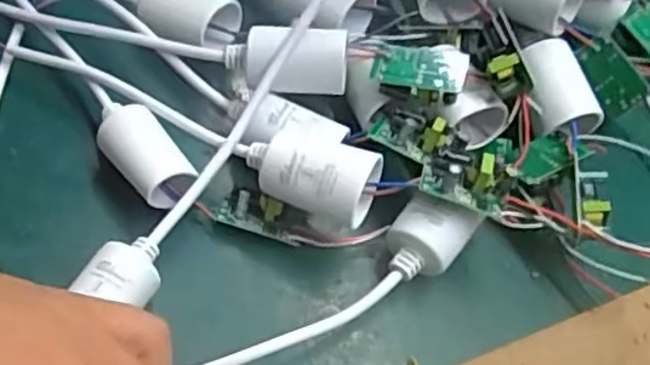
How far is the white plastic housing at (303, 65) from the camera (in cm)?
30.9
